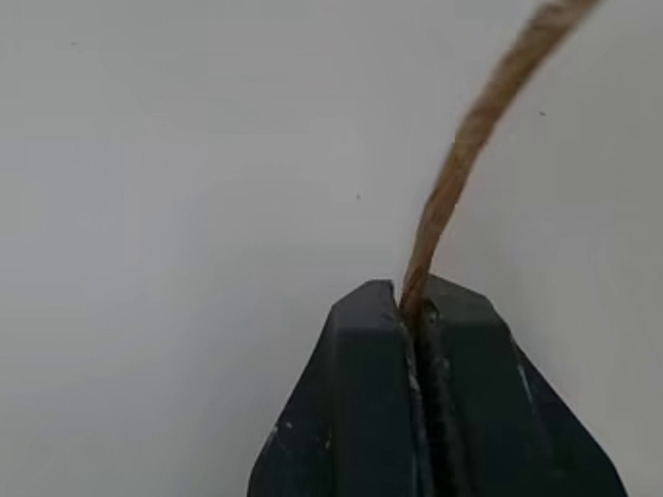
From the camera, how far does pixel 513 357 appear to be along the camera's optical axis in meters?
0.07

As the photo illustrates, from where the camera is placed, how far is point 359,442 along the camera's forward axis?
0.07 meters

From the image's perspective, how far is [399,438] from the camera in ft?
0.22

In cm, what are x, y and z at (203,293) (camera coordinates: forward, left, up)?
(11.3, 1.9, -0.7)

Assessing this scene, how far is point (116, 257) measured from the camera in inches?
4.48

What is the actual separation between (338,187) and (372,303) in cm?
3.7

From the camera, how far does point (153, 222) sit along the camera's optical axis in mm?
116

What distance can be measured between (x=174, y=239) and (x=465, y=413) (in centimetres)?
6.2

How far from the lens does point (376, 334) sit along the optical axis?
0.251 ft

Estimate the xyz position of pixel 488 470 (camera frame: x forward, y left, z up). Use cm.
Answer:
(6.3, -1.3, -1.8)

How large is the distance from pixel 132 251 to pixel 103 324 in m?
0.01

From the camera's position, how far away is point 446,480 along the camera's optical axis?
0.06 metres

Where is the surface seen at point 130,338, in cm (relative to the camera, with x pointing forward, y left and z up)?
(11.0, 2.9, -1.3)

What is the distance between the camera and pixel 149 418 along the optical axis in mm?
107

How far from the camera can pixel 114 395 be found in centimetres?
10.7
